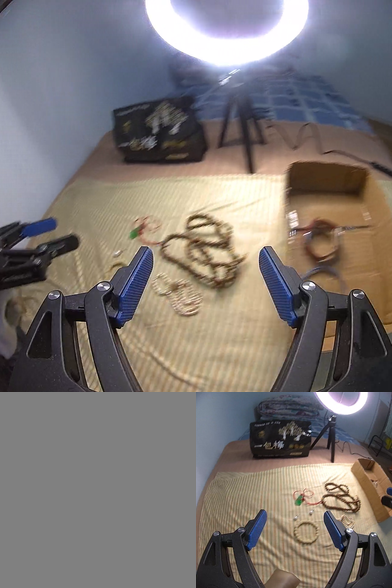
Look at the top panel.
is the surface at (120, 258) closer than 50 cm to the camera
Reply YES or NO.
YES
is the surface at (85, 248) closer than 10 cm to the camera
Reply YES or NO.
NO
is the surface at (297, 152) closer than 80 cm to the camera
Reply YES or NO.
YES
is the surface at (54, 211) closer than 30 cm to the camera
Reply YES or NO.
NO
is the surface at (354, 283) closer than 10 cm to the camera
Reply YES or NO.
NO
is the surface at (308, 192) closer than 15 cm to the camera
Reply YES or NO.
NO
